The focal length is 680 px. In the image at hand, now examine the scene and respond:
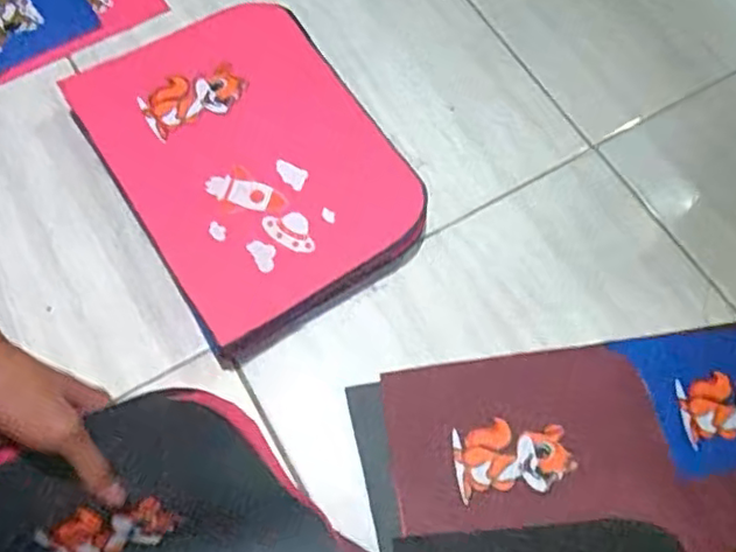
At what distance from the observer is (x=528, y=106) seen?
0.702m

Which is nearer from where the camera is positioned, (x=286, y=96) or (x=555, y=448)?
(x=555, y=448)

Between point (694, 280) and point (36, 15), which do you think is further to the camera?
point (36, 15)

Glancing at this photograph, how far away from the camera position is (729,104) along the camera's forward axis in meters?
0.746

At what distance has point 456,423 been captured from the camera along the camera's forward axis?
0.559 metres

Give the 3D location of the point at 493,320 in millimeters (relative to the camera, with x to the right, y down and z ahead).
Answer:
(109, 38, 593)

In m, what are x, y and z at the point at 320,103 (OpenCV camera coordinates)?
(-0.046, -0.167, 0.659)

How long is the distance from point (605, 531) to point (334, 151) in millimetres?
388

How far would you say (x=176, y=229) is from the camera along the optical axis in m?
0.579

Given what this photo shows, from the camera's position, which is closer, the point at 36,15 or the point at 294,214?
the point at 294,214

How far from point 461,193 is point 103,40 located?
1.366 ft

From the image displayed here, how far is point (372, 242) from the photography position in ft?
1.883

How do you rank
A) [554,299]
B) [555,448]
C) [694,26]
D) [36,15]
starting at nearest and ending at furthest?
[555,448], [554,299], [36,15], [694,26]

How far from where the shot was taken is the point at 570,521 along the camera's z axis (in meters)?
0.531

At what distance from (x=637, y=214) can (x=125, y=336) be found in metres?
0.485

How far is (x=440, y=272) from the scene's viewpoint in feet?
2.003

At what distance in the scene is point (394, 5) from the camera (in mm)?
799

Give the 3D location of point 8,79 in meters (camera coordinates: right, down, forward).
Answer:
(-0.371, -0.203, 0.700)

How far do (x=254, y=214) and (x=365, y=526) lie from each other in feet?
0.892

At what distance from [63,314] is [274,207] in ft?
0.675

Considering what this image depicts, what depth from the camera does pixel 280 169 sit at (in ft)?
2.001

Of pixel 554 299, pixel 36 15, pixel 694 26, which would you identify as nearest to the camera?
pixel 554 299

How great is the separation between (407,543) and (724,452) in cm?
26.9
